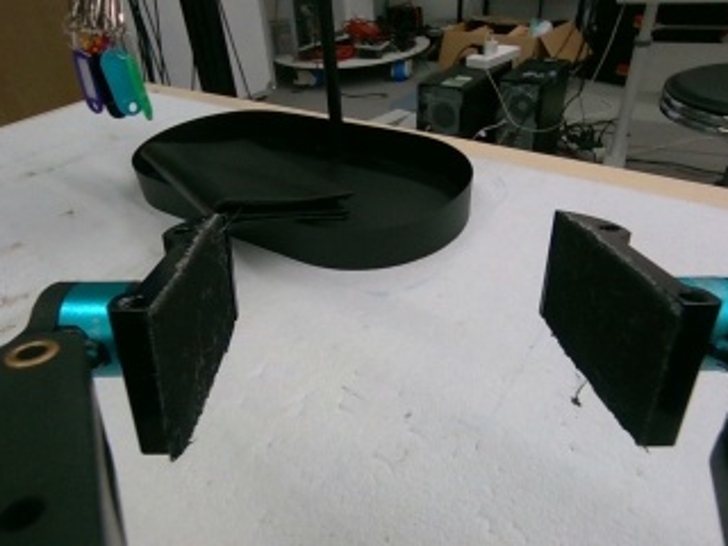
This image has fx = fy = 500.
Going by depth from the camera, is the spot at (21, 205) the nearer one relative to the spot at (60, 376)? Answer yes or no.
No.
Measure how far the spot at (358, 301) and the spot at (21, 205) are from each other.
330 mm.
please estimate depth for the spot at (669, 112)
901 mm.
